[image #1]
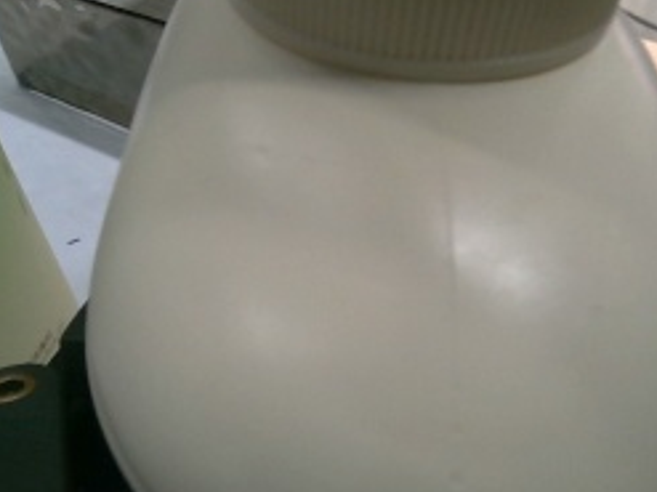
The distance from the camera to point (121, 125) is 31.6 centimeters.
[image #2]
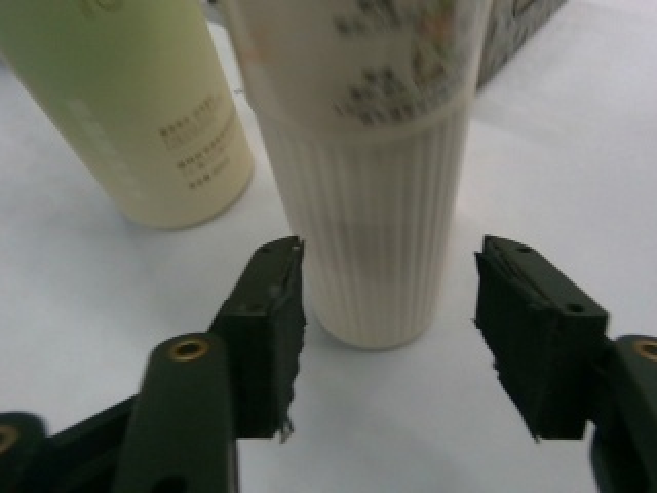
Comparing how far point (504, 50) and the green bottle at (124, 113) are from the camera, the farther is point (504, 50).
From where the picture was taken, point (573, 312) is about 6.6 centimeters away.
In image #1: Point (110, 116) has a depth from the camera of 31.2 centimeters.
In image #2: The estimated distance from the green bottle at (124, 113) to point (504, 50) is 21.6 centimeters.
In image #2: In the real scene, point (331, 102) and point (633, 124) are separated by 22.8 centimeters, point to point.
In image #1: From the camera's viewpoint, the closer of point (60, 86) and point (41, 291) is point (41, 291).
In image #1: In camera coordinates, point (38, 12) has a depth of 27.8 centimeters.
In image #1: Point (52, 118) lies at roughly 32.0 centimeters from the camera.
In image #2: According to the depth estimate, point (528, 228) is 21.0 centimeters from the camera.
